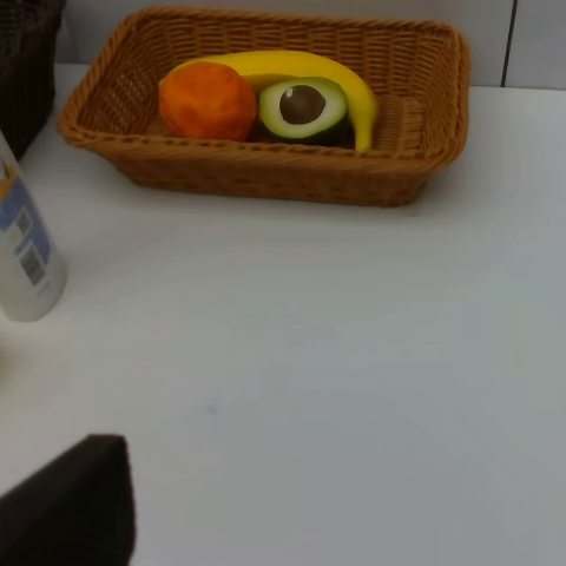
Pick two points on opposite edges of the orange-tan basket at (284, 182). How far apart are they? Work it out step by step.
Physical size ≈ 30.1 cm
Opposite edges: (71, 95), (468, 117)
Apparent size = √((468 - 71)² + (117 - 95)²) = 398 px
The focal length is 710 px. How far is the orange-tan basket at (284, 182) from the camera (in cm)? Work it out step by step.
Distance from the camera = focal length × physical size / apparent size = 710 × 30.1 / 398 = 53.7 cm
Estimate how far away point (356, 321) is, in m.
0.484
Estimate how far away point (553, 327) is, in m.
0.480
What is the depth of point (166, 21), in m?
0.631
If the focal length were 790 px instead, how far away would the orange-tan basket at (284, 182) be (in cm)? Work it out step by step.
Distance from the camera = focal length × physical size / apparent size = 790 × 30.1 / 398 = 59.7 cm
